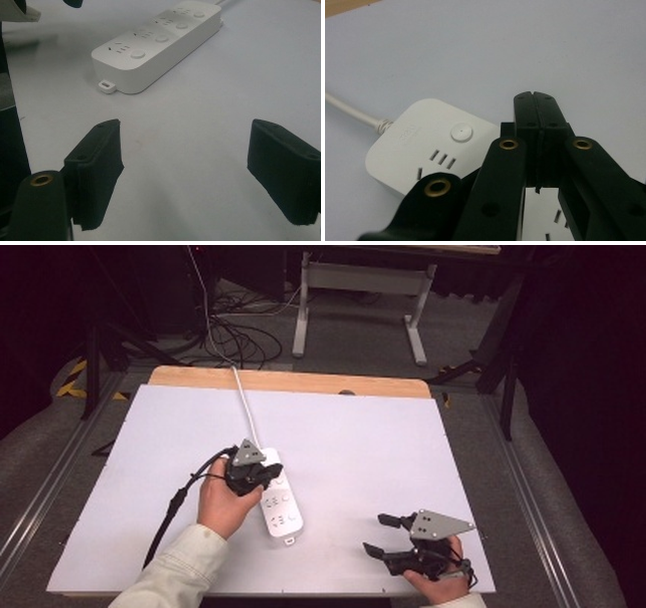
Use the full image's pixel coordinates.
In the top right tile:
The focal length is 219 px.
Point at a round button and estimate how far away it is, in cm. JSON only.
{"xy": [460, 132], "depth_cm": 14.9}
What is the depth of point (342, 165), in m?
0.16
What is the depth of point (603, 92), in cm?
22.5
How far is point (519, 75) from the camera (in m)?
0.23
